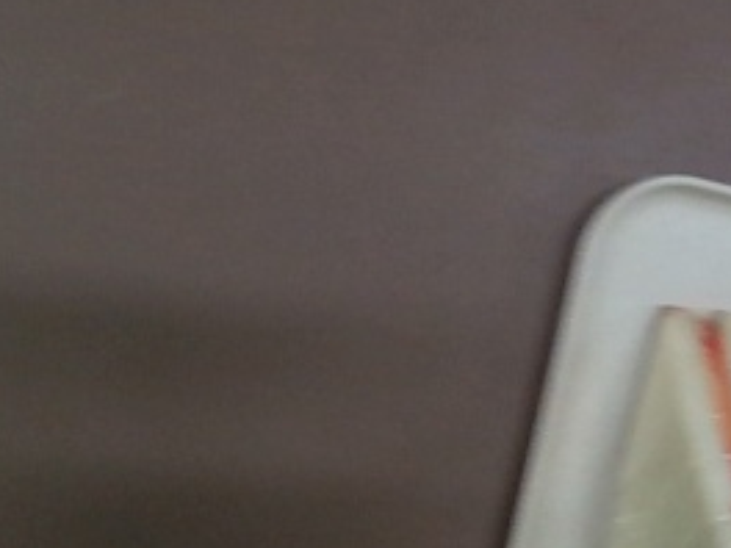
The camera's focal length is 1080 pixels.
Q: Is pixel (109, 391) less than 70 centimetres away from where the picture was taken? Answer in JSON.
A: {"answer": true}
Q: Guess how far pixel (84, 120) is from the lens. [centimeters] Answer in JSON.
A: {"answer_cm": 38.9}
Q: Q: distance between pixel (109, 391) and pixel (505, 137), in centimeters? Answer in JSON.
A: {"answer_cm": 16.4}
Q: What depth would a depth sensor at the camera report for pixel (408, 541), in centimeters? Answer in JSON.
A: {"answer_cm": 38.4}
